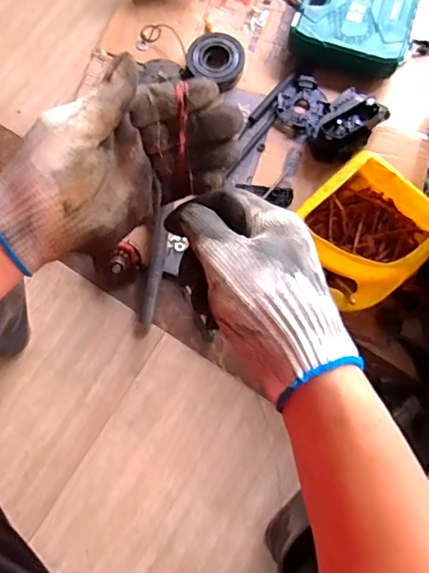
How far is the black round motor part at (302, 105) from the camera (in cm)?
90.8
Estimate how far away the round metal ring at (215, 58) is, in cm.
95.7
